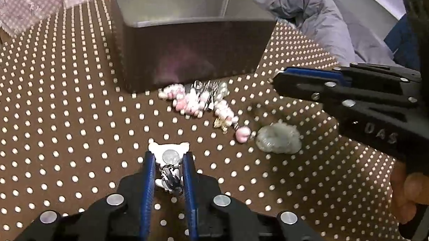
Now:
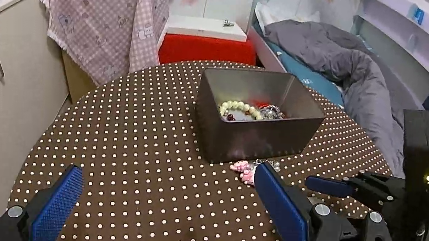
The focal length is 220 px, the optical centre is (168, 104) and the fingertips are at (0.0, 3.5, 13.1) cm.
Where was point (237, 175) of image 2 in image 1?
[170, 103]
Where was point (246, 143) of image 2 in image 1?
[177, 62]
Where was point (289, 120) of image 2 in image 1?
[226, 21]
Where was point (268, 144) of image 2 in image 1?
[207, 62]
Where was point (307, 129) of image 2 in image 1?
[257, 40]
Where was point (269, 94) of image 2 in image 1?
[204, 11]
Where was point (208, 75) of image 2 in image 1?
out of view
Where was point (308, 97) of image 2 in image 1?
[251, 4]
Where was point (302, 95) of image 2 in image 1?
[245, 6]
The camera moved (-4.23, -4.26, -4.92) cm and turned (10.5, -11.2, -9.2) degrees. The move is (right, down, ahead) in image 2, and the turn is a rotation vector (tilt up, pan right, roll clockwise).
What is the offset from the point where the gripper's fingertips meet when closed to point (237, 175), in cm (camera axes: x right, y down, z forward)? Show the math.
In image 1: (170, 103)
Lens distortion: too large to triangulate
Estimated depth ≈ 22.9 cm
Right of the camera ≈ 7.8 cm
Down from the camera ≈ 8.0 cm
Offset = (right, down, depth) - fingertips = (7.8, 8.0, 22.9) - (0.0, 3.5, 13.1) = (7.8, 4.5, 9.8) cm
Is that point where the fingertips would close? no
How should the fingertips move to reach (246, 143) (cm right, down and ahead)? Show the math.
In image 1: (177, 62)
Lens distortion: too large to triangulate
Estimated depth ≈ 22.1 cm
Right of the camera ≈ 8.3 cm
Down from the camera ≈ 4.2 cm
Offset = (right, down, depth) - fingertips = (8.3, 4.2, 22.1) - (0.0, 3.5, 13.1) = (8.3, 0.7, 9.0) cm
Is that point where the fingertips would close? no
